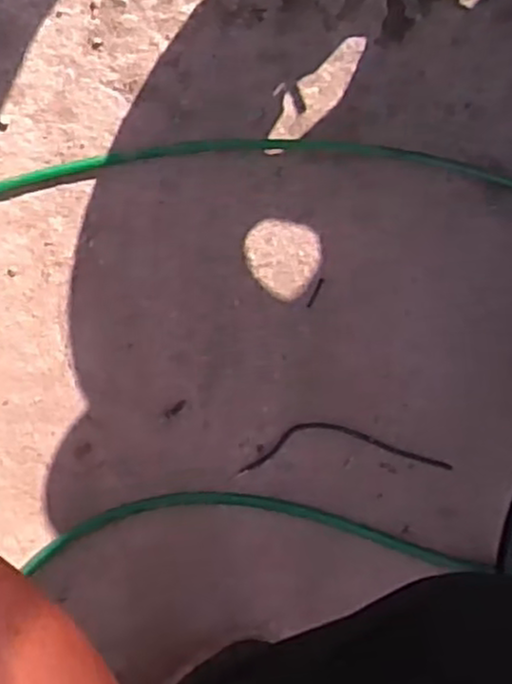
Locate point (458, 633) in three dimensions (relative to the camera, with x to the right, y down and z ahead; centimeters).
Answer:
(8.2, 11.7, 32.8)

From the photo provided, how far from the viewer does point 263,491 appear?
1.959ft

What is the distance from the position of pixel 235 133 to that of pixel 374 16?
0.483 ft

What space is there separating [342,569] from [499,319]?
0.750 ft

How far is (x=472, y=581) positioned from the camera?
1.070ft

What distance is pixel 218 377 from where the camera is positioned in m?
0.58

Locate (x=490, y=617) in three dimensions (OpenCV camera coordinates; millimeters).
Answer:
(93, 108, 321)

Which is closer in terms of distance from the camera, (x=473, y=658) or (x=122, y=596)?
(x=473, y=658)

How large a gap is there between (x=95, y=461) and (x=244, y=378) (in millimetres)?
129

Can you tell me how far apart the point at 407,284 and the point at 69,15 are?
0.33m

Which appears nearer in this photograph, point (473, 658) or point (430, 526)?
point (473, 658)

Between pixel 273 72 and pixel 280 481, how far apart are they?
0.32 m

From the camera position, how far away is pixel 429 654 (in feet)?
1.09

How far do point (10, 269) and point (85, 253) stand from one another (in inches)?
2.23

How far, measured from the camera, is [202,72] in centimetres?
56.6

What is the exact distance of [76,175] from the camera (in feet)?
1.84

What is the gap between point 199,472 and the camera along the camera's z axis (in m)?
0.59

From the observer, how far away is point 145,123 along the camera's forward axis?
558 mm

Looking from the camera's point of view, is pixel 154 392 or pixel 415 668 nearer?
pixel 415 668

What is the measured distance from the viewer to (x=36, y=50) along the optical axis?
0.55 meters

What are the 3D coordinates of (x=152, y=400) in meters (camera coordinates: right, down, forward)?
(-0.079, 0.043, 0.578)
